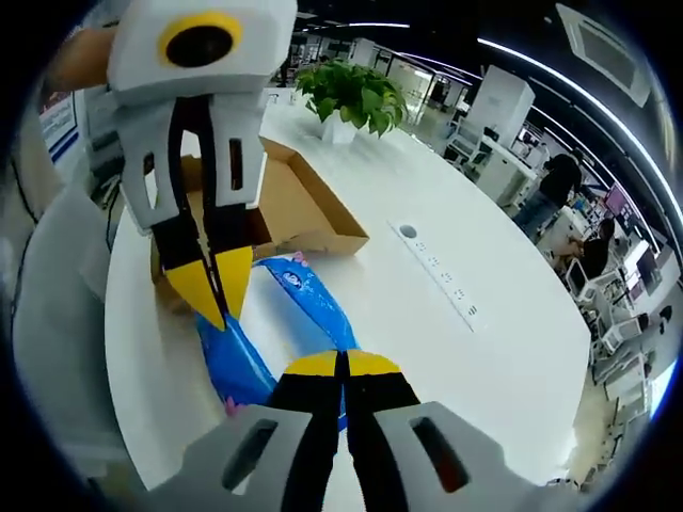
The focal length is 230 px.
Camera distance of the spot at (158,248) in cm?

About 7.9 cm.

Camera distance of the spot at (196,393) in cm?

About 18.3 cm.

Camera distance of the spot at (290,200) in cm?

About 39.1 cm.

